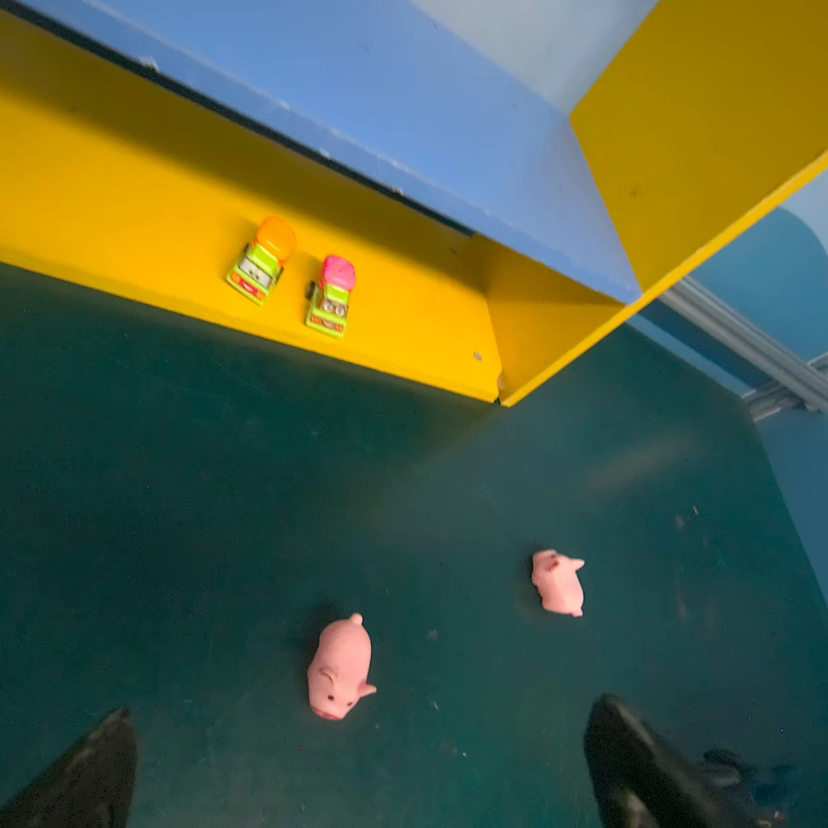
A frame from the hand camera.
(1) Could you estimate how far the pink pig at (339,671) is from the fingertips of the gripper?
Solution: 15.0 cm
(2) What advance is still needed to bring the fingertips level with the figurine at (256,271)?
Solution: 25.7 cm
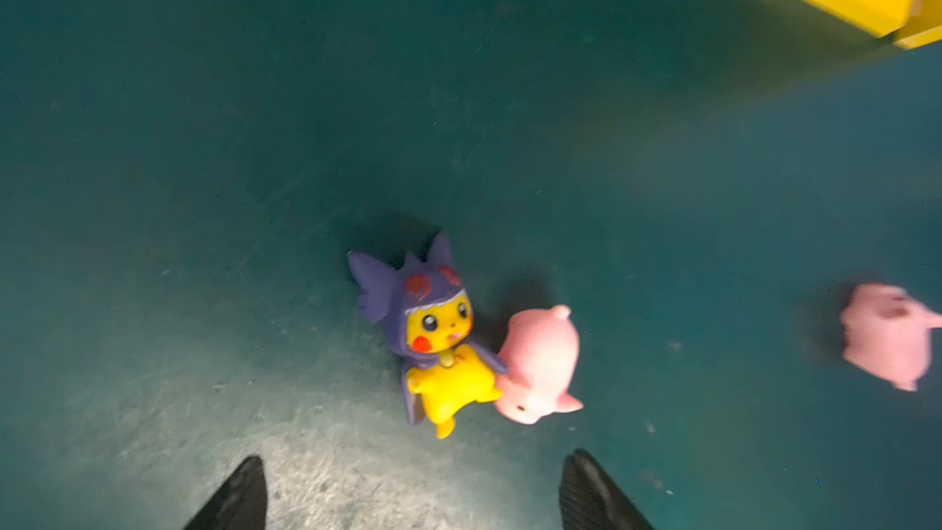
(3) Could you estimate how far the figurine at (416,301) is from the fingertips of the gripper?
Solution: 7.1 cm
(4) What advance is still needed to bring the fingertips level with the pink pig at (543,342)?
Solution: 7.7 cm
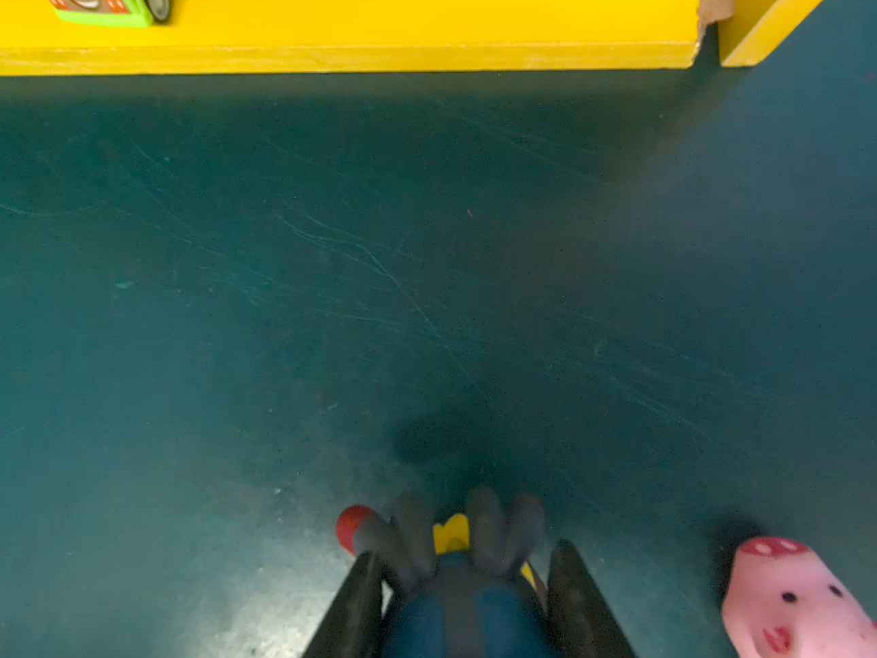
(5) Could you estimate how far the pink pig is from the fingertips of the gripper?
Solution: 9.2 cm
